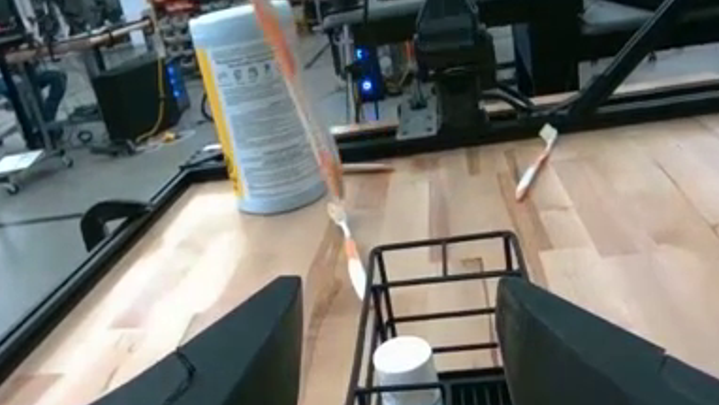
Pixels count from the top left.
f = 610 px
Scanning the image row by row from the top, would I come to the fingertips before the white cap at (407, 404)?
yes
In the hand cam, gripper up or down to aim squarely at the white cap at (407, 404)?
down
